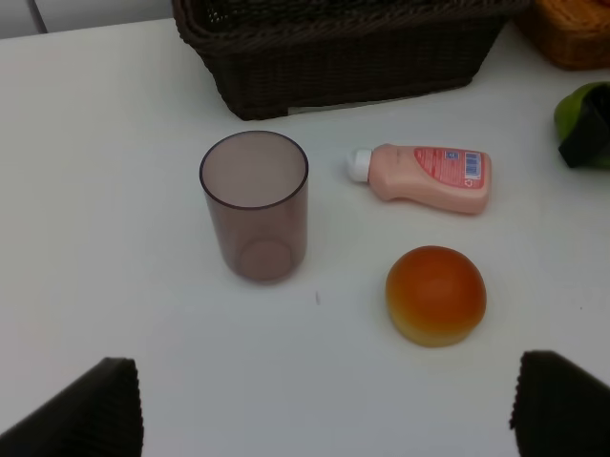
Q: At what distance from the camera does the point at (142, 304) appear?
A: 419 mm.
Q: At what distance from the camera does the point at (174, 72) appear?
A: 574 mm.
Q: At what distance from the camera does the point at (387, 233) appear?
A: 456 mm.
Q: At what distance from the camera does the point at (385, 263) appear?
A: 439 mm.
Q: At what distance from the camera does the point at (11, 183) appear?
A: 487 mm.
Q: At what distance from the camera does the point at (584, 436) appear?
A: 101 mm.
